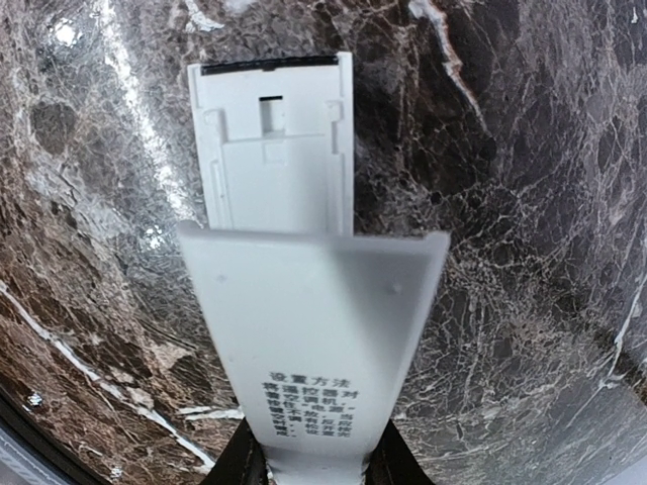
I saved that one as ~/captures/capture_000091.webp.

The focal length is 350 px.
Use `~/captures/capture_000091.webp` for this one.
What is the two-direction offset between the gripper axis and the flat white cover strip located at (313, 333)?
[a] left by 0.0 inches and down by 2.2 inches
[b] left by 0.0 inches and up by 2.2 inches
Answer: [b]
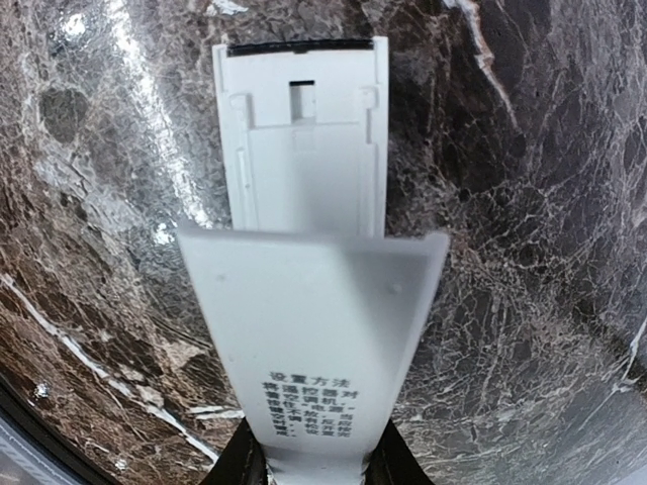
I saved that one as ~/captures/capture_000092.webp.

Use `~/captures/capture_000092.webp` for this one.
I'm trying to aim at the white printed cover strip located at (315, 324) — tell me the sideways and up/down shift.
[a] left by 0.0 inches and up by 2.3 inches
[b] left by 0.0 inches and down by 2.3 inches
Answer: [a]
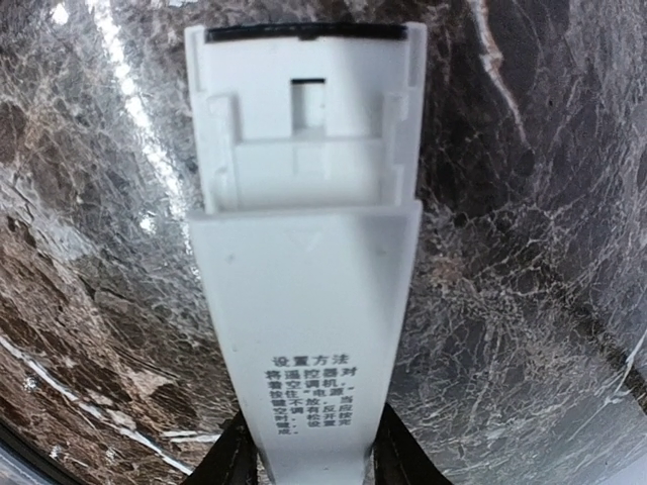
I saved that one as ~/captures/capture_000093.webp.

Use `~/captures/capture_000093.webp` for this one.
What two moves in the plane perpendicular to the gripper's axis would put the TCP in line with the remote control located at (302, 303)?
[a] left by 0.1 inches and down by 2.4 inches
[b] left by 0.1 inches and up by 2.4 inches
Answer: [b]
